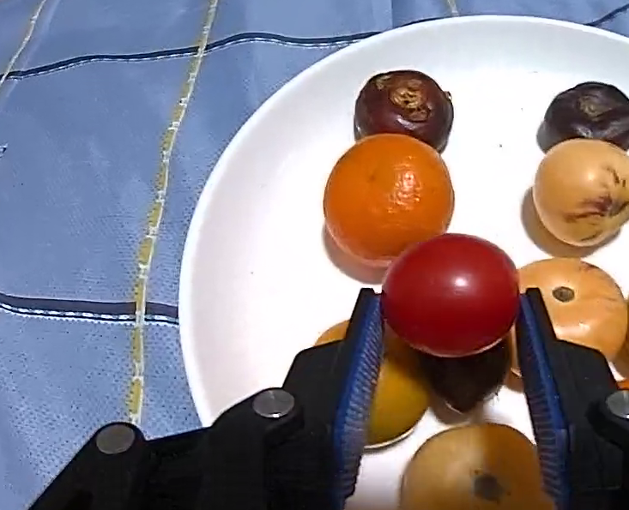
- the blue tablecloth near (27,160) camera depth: 262 mm.
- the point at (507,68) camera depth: 221 mm.
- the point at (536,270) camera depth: 154 mm.
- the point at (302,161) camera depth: 207 mm.
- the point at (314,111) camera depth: 211 mm.
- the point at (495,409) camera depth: 162 mm.
